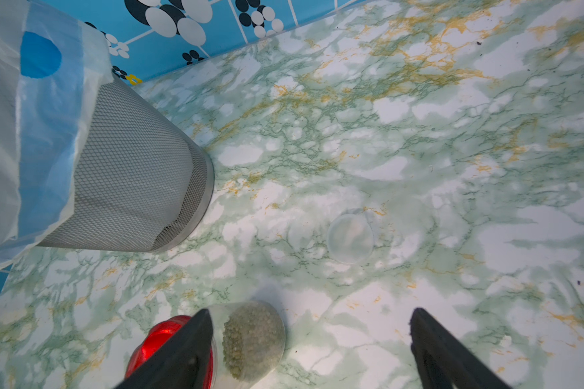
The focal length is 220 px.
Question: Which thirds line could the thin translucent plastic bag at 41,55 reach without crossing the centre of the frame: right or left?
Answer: left

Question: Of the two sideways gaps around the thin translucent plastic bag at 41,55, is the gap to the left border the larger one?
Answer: no

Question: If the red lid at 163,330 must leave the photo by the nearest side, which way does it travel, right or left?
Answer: left

